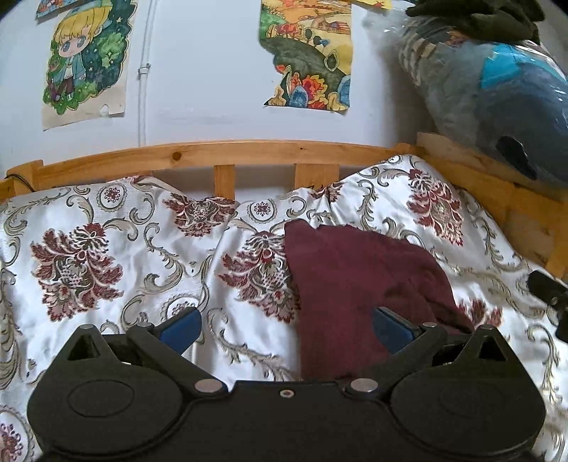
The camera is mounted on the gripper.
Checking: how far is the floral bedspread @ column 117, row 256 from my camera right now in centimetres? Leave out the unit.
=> 37.1
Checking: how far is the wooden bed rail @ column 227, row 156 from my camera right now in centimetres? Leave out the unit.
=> 54.8
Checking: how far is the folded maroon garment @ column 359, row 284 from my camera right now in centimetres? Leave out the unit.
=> 30.6
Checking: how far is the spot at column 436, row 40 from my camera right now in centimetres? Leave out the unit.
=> 40.3
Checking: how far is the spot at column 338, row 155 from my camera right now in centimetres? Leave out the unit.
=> 61.6
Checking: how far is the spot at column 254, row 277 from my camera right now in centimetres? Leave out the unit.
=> 39.2
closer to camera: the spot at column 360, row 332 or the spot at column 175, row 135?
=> spot at column 360, row 332
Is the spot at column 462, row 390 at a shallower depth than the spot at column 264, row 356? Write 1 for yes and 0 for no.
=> 1
